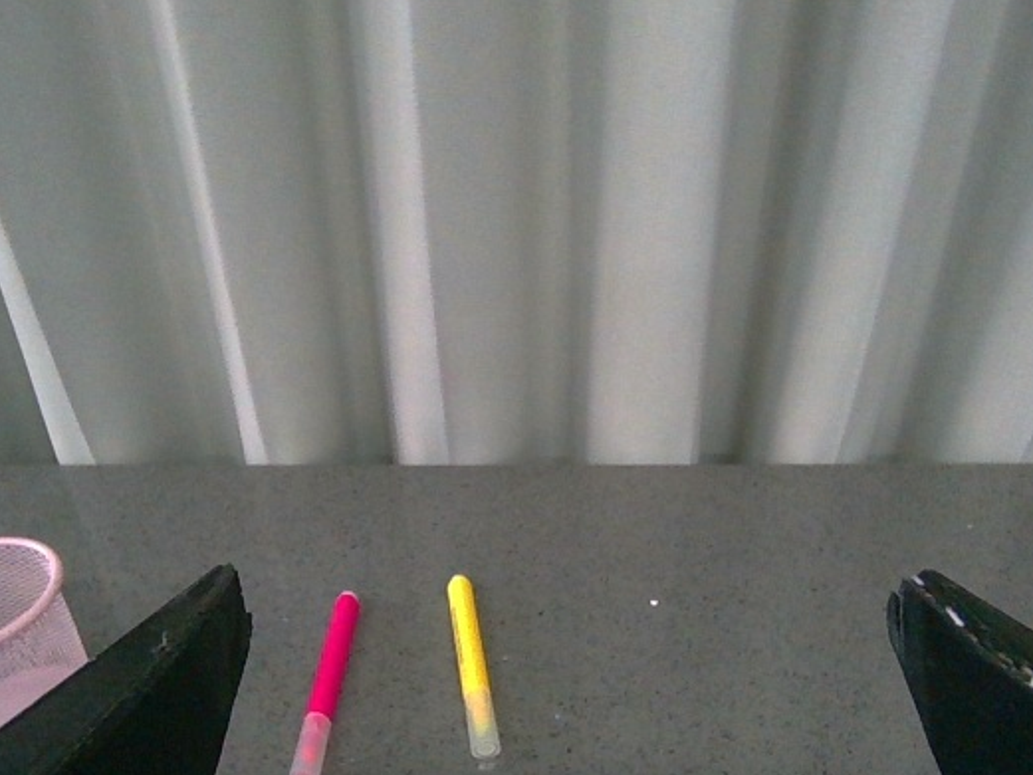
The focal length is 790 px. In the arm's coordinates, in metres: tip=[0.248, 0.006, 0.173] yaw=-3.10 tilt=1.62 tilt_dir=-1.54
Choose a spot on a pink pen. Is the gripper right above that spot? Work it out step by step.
Pink pen: at (314, 742)
Spot straight below the gripper: below the image
Offset right in the image ≈ -0.108 m
Offset up in the image ≈ 0.212 m
Image right, in the arm's axes = (cos(yaw), sin(yaw)) = (cos(-3.10), sin(-3.10)) = (-0.999, -0.042)
Image up, in the arm's axes = (-sin(yaw), cos(yaw)) = (0.042, -0.999)
Move = offset right × image right + offset up × image up = -0.108 × (-0.999, -0.042) + 0.212 × (0.042, -0.999) = (0.117, -0.207) m
New position = tip + move = (0.248, 0.006) + (0.117, -0.207) = (0.365, -0.201) m
Distance to move = √(0.117² + (-0.207)²) = 0.238 m
Lined up (within 0.02 m)? 0.238 ≥ 0.02, so no
